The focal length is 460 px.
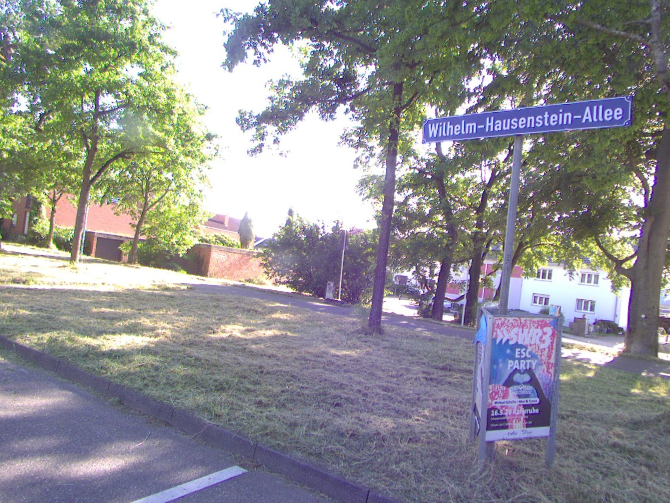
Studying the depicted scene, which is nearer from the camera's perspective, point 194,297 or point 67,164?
point 194,297

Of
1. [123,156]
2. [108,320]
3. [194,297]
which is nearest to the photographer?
[108,320]

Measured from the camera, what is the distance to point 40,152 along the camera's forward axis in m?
19.9

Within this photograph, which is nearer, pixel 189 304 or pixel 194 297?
pixel 189 304

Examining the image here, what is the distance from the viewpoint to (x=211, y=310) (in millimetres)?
11141

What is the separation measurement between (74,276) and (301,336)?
10616 mm

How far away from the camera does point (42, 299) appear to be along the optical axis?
9627 mm

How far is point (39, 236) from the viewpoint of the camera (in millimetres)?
39208

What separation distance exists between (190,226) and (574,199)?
23.3 metres

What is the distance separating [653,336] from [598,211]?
4675 mm

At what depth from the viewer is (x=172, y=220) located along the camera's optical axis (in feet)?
102

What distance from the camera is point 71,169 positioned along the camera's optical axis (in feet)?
71.5

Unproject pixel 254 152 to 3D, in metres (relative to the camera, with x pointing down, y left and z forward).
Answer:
(-2.34, 1.96, 11.48)

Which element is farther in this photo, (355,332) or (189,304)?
(189,304)

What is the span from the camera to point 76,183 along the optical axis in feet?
68.3

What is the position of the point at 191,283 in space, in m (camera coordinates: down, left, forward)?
(1.41, 6.50, 21.04)

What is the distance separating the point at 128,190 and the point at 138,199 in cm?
108

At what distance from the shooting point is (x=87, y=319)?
7.72 meters

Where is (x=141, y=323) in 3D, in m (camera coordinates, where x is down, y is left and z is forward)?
(1.14, 3.19, 7.63)

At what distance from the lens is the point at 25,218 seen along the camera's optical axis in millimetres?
41309

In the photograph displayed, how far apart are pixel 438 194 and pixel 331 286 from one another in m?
11.0

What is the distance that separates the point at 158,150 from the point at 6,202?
6.86 m

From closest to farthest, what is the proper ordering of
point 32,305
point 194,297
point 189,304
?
point 32,305 < point 189,304 < point 194,297
